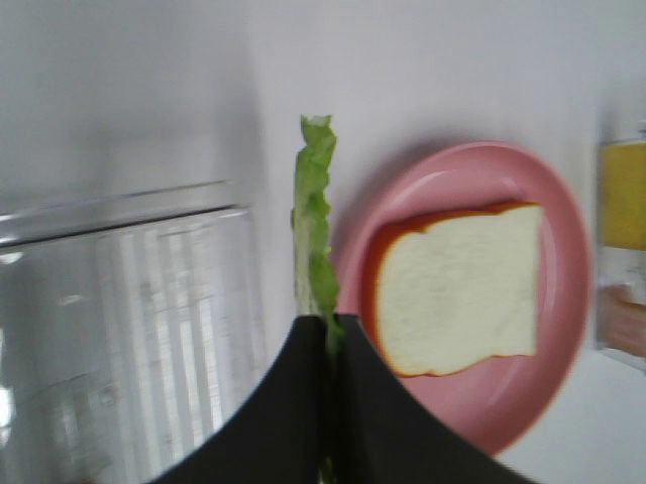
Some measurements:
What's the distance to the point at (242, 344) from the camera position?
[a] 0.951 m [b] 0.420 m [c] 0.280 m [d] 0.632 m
c
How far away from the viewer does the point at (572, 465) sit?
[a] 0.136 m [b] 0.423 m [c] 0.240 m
b
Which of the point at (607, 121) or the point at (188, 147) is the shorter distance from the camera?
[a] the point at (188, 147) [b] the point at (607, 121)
a
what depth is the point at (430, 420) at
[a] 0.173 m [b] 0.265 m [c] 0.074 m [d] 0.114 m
c
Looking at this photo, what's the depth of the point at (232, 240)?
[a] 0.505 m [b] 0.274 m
b
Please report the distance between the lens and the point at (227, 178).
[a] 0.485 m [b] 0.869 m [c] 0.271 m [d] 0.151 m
c
